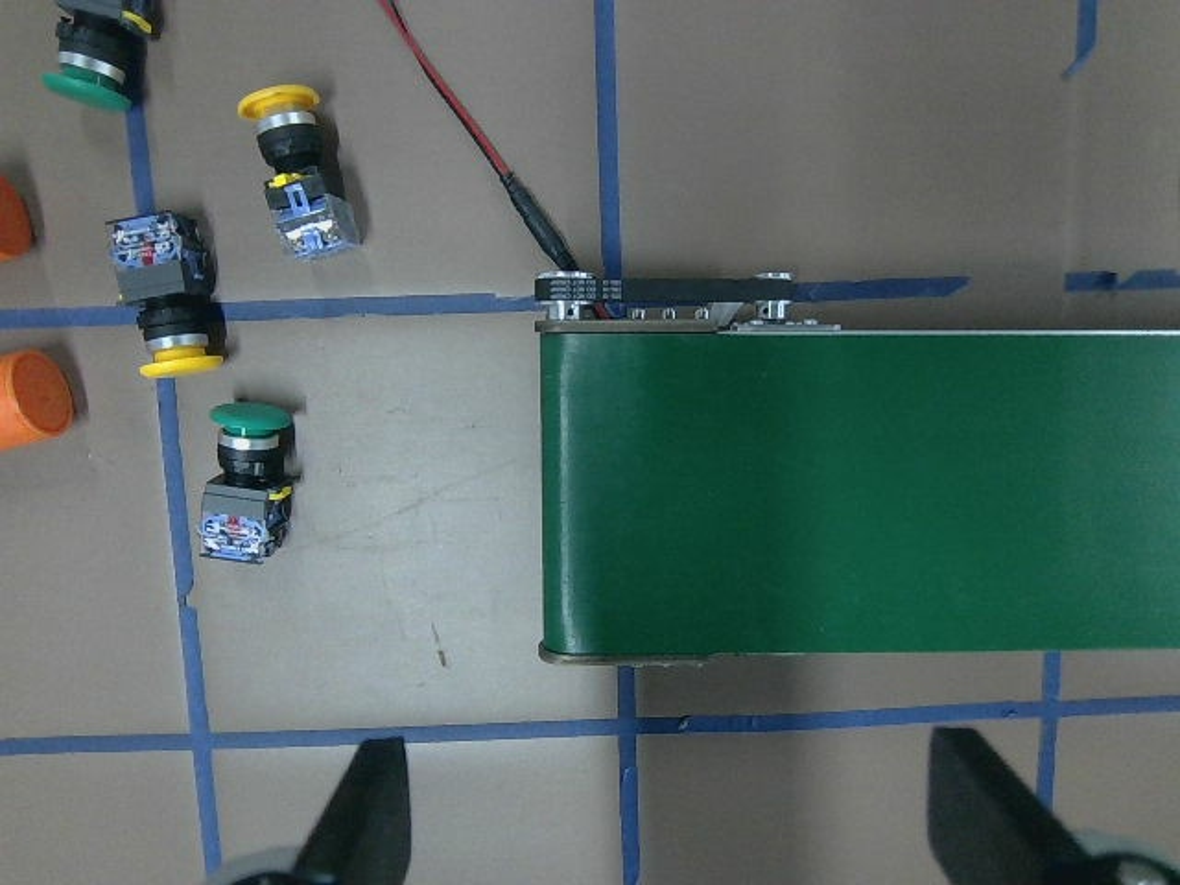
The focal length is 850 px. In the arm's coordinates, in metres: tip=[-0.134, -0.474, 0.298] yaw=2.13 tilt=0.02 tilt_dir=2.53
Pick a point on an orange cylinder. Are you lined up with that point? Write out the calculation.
Orange cylinder: at (34, 391)
Going straight down, the gripper lands at: (616, 518)
Gap right in the image ≈ -0.286 m
Gap up in the image ≈ 0.063 m
Image right, in the arm's axes = (cos(yaw), sin(yaw)) = (cos(2.13), sin(2.13)) = (-0.531, 0.848)
Image up, in the arm's axes = (-sin(yaw), cos(yaw)) = (-0.848, -0.531)
Move = gap right × image right + gap up × image up = -0.286 × (-0.531, 0.848) + 0.063 × (-0.848, -0.531) = (0.098, -0.276) m
New position = tip + move = (-0.134, -0.474) + (0.098, -0.276) = (-0.036, -0.750) m
Length of the move = √(0.098² + (-0.276)²) = 0.293 m
Lined up (within 0.02 m)? 0.293 ≥ 0.02, so no
